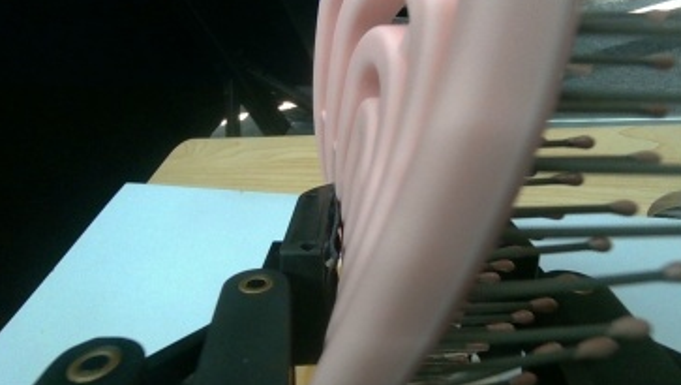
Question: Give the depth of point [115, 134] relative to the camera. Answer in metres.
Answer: 1.089 m.

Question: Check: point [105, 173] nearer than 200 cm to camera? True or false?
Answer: True.

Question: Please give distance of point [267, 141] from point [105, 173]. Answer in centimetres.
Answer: 79.6 cm.

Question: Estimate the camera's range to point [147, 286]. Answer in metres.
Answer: 0.363 m.

